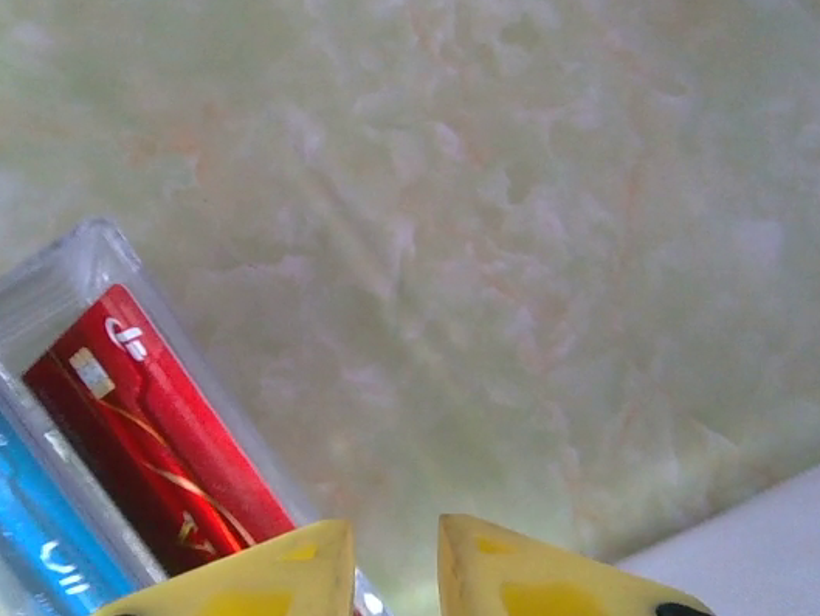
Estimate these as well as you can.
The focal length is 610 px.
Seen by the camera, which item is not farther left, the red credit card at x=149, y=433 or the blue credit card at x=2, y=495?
the red credit card
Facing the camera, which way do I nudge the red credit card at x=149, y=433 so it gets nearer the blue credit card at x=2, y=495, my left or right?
right
